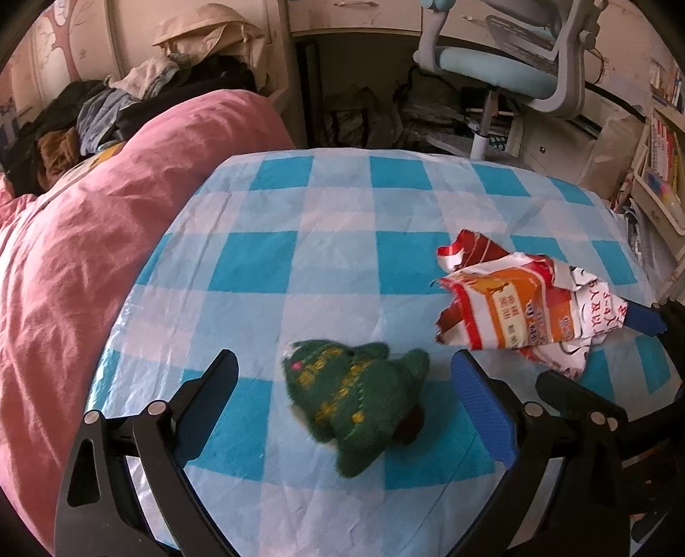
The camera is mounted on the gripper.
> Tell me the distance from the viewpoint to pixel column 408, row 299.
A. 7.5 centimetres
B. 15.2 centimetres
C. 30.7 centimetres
B
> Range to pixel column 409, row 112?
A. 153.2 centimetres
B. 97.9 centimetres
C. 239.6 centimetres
B
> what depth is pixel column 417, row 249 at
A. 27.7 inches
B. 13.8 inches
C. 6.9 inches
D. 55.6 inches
C
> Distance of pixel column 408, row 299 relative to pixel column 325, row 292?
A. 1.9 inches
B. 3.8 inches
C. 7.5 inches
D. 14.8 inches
A
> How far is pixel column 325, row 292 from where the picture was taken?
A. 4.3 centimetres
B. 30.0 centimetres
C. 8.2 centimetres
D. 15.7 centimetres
D
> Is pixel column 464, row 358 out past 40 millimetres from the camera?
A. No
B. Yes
B
